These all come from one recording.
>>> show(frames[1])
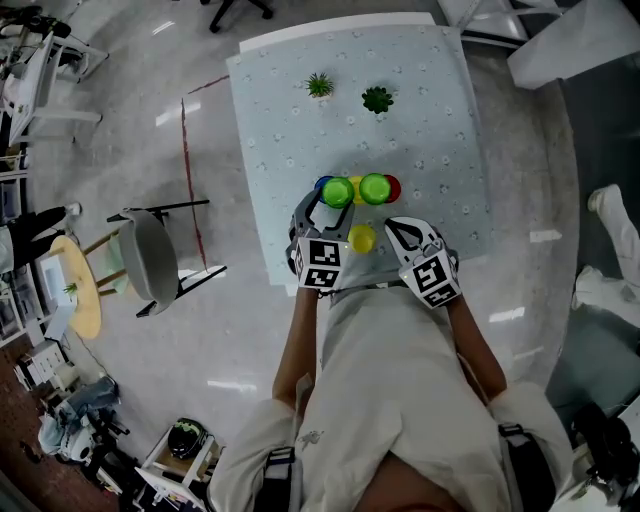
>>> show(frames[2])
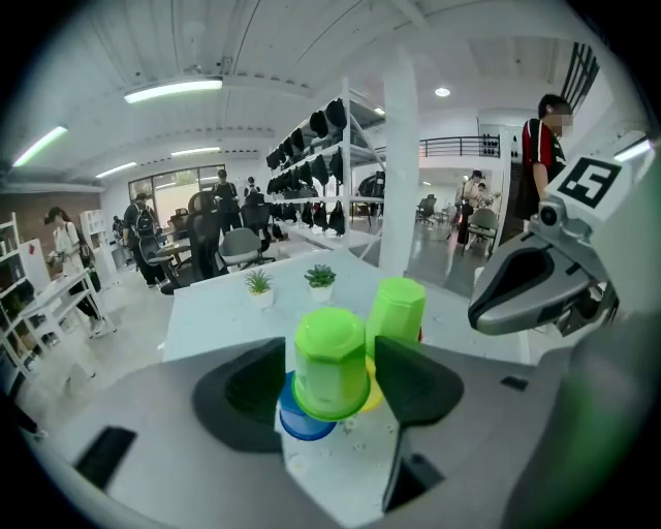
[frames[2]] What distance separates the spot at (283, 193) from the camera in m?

~2.28 m

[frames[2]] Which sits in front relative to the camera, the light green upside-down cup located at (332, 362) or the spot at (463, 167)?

the light green upside-down cup located at (332, 362)

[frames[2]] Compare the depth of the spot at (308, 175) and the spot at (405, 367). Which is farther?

the spot at (308, 175)

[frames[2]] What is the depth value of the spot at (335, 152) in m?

~1.08 m

